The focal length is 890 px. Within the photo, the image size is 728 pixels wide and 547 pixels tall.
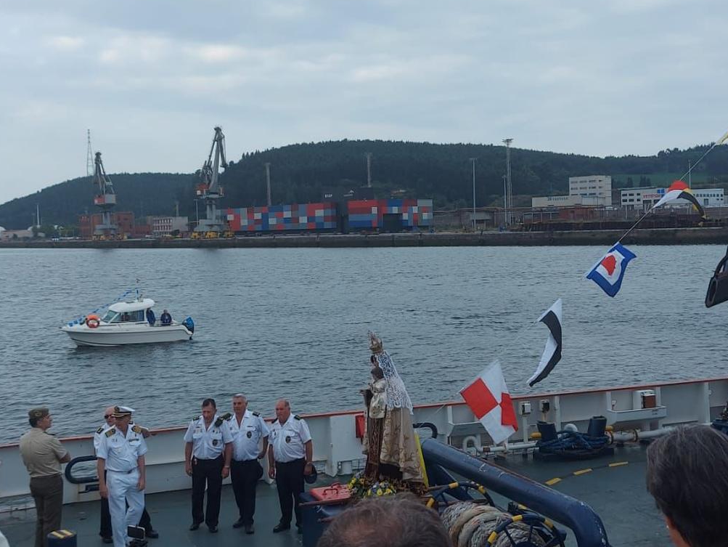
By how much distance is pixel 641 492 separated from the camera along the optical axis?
975 centimetres

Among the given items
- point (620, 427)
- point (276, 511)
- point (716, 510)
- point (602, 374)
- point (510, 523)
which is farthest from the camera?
point (602, 374)

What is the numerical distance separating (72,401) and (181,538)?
960 inches

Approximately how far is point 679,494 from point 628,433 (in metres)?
10.1

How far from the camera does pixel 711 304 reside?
27.1ft

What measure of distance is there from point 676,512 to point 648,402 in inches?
421

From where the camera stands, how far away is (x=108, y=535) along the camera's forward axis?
9.01 m

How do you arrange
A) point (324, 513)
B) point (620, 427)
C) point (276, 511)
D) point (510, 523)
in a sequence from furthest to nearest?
point (620, 427), point (276, 511), point (324, 513), point (510, 523)

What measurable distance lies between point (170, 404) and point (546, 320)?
78.9 feet

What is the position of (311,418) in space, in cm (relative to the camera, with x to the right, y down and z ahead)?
(-63, 176, 1090)

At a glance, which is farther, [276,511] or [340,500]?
[276,511]

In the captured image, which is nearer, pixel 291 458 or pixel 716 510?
pixel 716 510

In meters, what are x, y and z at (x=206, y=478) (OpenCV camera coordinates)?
(-1.60, 2.08, 9.15)

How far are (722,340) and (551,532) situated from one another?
37.7 m

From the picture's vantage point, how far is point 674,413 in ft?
41.9

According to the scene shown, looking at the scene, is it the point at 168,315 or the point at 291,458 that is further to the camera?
the point at 168,315

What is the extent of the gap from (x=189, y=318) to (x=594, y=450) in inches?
1489

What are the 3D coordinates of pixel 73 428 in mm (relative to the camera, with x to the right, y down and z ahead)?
(-8598, 4608, 26757)

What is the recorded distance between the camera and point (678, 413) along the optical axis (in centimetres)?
1279

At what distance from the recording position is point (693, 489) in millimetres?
2338

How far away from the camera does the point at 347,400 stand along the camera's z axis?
30.0 meters

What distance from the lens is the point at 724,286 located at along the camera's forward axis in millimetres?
8245

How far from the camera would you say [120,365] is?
39540 millimetres
